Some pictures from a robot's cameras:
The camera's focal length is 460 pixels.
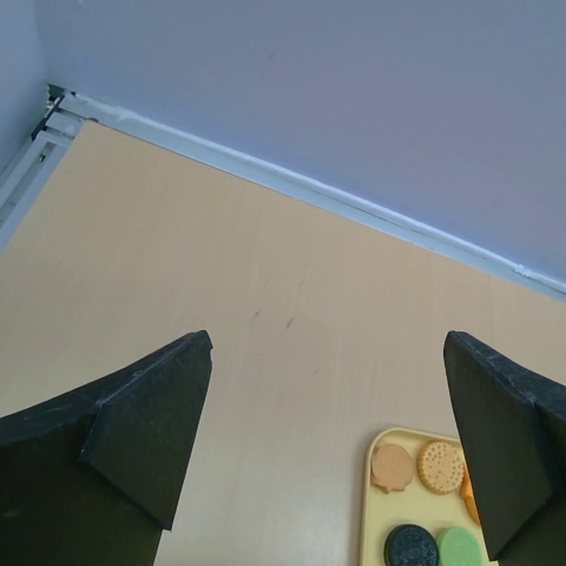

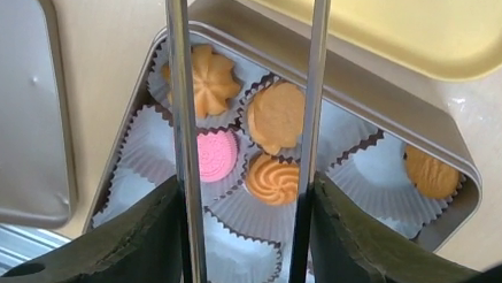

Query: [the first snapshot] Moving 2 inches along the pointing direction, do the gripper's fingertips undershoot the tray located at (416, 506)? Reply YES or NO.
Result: NO
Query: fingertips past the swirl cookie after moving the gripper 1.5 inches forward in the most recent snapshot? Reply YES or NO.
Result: NO
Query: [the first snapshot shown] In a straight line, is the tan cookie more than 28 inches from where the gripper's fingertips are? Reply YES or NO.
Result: NO
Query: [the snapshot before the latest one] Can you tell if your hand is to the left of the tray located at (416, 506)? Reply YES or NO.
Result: YES
